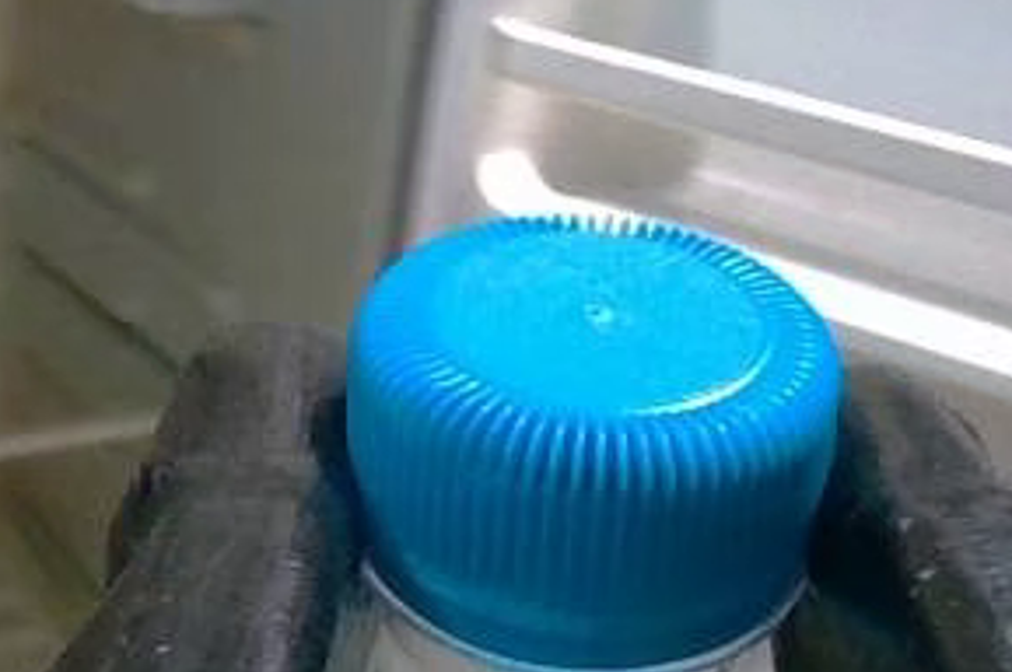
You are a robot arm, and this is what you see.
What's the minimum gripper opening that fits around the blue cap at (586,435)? about 1.1 in
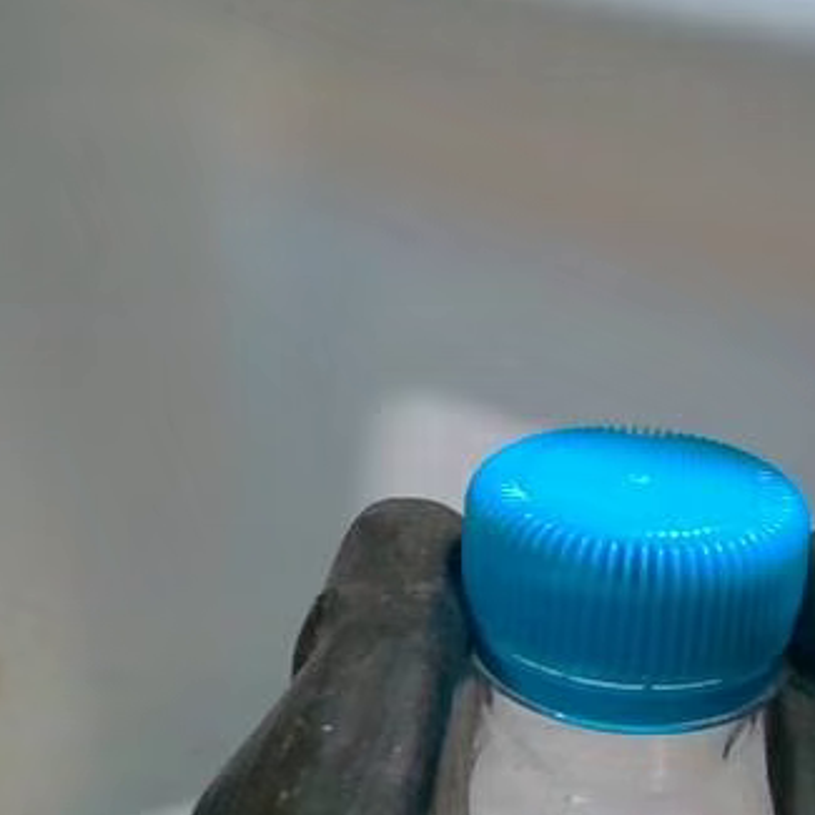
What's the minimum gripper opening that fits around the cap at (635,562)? about 1.1 in
